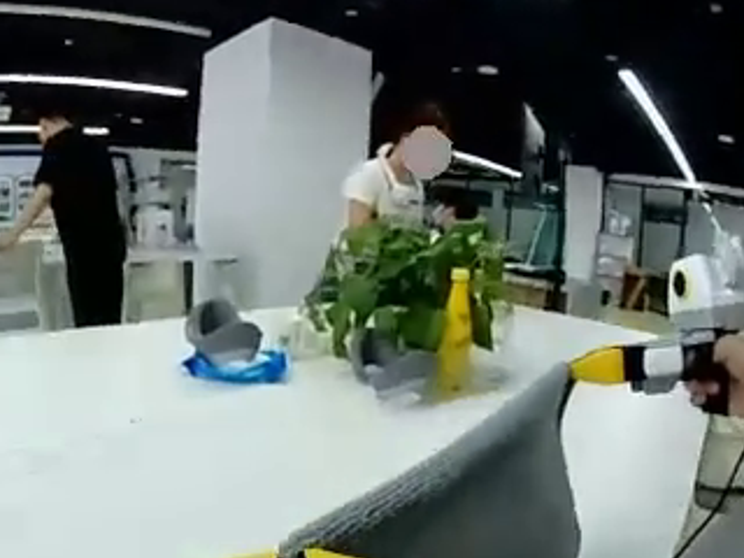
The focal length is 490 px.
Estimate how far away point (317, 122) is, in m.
3.59
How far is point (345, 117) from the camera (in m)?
3.72
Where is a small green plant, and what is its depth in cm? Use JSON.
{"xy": [384, 280], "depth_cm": 83.7}
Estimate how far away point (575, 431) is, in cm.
65.7
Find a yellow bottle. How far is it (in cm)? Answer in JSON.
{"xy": [456, 338], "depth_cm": 79.7}
